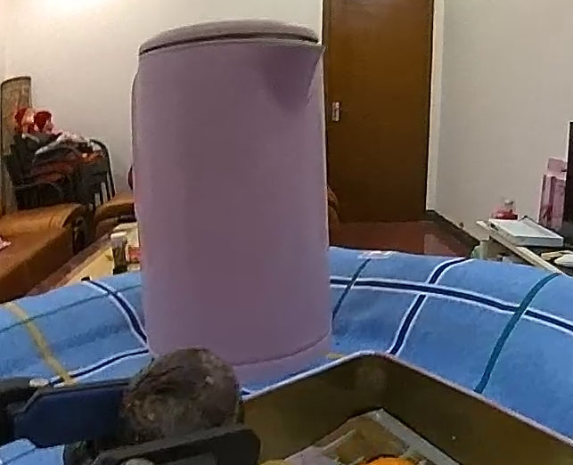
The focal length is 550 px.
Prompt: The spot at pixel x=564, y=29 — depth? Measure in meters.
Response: 2.316 meters

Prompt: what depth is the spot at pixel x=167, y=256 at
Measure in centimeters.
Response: 34.7 centimeters

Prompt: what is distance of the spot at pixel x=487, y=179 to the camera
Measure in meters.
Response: 3.304 meters

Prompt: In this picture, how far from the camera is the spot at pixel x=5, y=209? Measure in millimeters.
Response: 3941 millimeters

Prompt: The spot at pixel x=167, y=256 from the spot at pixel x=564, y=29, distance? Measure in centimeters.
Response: 261.7 centimeters

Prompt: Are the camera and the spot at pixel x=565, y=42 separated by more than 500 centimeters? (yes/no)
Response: no

